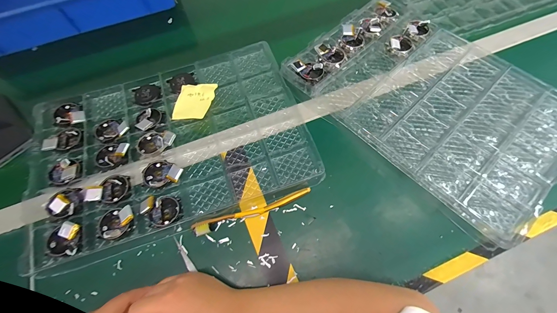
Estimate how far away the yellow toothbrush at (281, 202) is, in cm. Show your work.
Opposite edges: (193, 230), (311, 190)
True span parallel to the image plane ~ 18.4 cm
Span in the image = sqrt((311 - 193)**2 + (230 - 190)**2) = 125 px
Focal length ~ 250 px
Distance from the camera = focal length * true span / span in the image = 250 * 18.4 / 125 = 36.8 cm
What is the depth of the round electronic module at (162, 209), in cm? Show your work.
Opposite edges: (139, 211), (180, 211)
True span parallel to the image plane ~ 6.0 cm
Span in the image = 180 - 139 = 41 px
Distance from the camera = focal length * true span / span in the image = 250 * 6.0 / 41 = 36.6 cm
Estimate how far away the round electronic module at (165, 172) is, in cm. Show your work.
Opposite edges: (143, 182), (183, 169)
True span parallel to the image plane ~ 6.5 cm
Span in the image = sqrt((183 - 143)**2 + (182 - 169)**2) = 42 px
Distance from the camera = focal length * true span / span in the image = 250 * 6.5 / 42 = 38.7 cm
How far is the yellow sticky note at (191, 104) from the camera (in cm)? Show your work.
Opposite edges: (171, 119), (217, 84)
True span parallel to the image plane ~ 10.1 cm
Span in the image = sqrt((217 - 171)**2 + (119 - 84)**2) = 58 px
Distance from the camera = focal length * true span / span in the image = 250 * 10.1 / 58 = 43.5 cm
